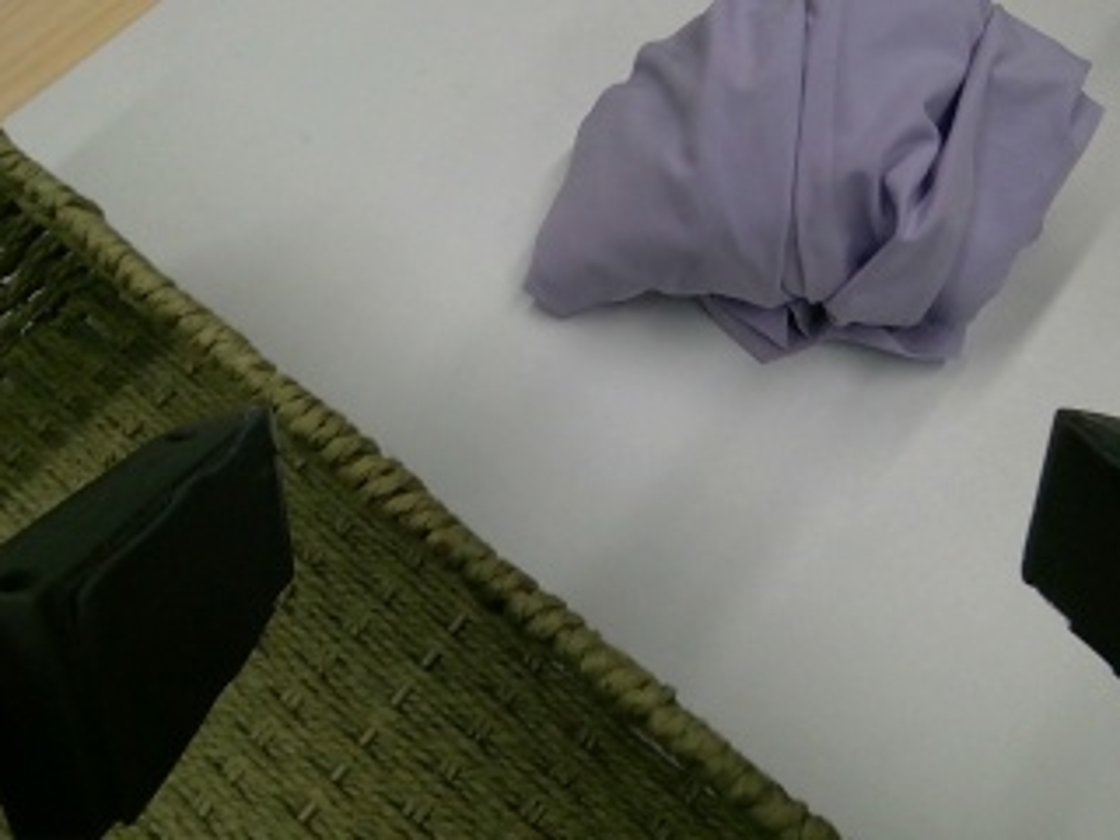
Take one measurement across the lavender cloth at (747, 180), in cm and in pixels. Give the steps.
Real span ≈ 14.5 cm
Edges: (568, 180), (1062, 180)
Span in pixels = 1062 - 568 = 494 px
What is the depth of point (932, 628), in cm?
22.0
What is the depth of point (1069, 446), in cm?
8.4
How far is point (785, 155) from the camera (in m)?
0.20
